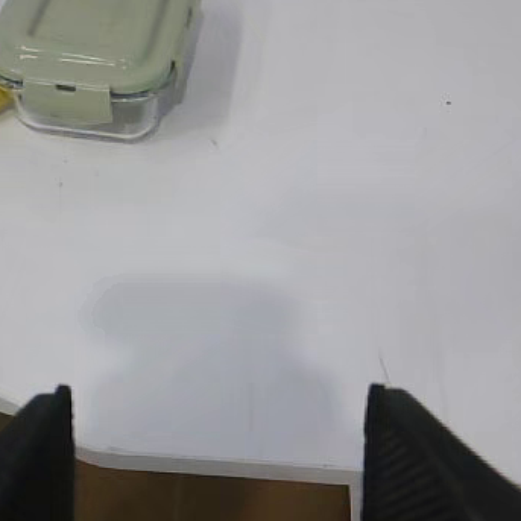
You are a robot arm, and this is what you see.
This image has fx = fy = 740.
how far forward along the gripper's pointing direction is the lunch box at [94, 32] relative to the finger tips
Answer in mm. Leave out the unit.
317
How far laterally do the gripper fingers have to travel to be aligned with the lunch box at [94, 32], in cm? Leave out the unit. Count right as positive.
-5.8
